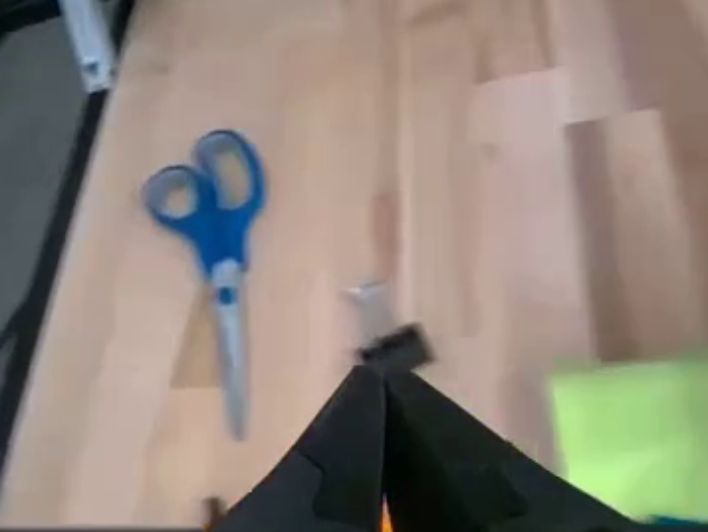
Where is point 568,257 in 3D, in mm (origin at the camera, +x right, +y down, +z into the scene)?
(100, -4, 306)

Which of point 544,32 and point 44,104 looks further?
point 44,104

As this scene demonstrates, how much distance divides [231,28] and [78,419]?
29.4 cm

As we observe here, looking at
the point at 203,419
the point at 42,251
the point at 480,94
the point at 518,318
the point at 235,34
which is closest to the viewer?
the point at 518,318

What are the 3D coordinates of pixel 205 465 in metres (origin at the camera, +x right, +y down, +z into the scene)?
(-0.074, 0.098, 0.313)

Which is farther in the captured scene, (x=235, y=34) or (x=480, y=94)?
(x=235, y=34)

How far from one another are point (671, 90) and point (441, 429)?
1.021 feet

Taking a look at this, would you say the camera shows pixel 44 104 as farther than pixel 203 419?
Yes

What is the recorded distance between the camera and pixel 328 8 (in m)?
0.45

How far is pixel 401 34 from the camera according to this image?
412mm

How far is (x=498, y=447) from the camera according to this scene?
7.5cm

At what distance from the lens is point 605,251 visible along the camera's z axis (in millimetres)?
302

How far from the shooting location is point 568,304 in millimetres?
295

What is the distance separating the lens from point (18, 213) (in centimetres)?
180.4

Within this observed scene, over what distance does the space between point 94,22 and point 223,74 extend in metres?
0.12

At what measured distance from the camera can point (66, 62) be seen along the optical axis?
209.7 centimetres

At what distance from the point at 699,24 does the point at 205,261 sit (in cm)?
29.3

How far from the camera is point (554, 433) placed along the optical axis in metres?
0.27

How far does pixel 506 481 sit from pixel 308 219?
1.005 ft

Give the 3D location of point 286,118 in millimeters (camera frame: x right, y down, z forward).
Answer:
(-43, -93, 409)

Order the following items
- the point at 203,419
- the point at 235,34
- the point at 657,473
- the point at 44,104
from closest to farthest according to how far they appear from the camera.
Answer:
the point at 657,473 < the point at 203,419 < the point at 235,34 < the point at 44,104

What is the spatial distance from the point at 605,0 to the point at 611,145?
0.10 meters

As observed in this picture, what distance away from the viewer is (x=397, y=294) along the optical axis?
325mm
